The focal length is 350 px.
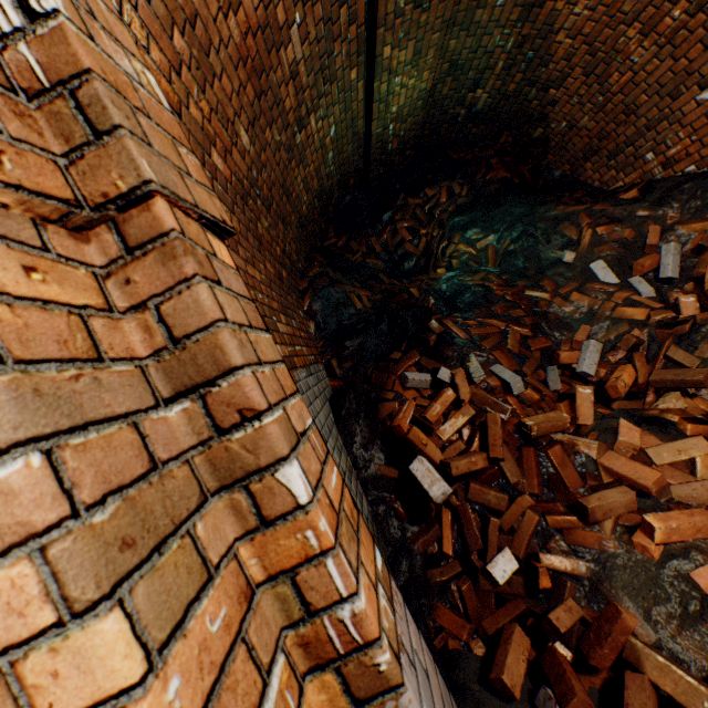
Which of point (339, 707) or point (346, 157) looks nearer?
point (339, 707)

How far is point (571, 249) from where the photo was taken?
4031mm

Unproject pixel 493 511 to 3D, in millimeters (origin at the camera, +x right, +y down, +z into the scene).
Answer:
(917, 1033, 2320)

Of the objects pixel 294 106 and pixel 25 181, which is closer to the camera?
pixel 25 181

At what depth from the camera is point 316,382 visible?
3184mm

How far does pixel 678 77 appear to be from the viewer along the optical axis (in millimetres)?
3441

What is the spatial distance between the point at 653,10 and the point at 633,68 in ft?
1.75

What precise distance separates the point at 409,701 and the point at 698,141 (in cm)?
533

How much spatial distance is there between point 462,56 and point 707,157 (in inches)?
109

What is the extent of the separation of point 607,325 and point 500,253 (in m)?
1.67

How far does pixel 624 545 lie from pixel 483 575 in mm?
806

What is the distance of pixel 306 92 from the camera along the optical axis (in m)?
3.16

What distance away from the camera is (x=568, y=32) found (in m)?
3.64

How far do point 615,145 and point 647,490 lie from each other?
4415mm

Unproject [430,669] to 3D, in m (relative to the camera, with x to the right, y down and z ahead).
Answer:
(0.20, 0.81, 0.90)

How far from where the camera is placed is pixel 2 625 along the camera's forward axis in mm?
372

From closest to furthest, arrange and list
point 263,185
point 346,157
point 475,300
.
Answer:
point 263,185, point 475,300, point 346,157

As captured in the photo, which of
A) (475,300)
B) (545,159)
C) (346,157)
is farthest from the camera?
(545,159)

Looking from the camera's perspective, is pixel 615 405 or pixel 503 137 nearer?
pixel 615 405

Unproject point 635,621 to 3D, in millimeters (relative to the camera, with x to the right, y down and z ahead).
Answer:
(1358, 1288, 1707)

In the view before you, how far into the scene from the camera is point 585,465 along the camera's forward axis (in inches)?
90.5

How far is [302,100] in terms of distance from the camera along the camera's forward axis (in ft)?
10.4

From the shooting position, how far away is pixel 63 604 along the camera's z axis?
0.37 meters
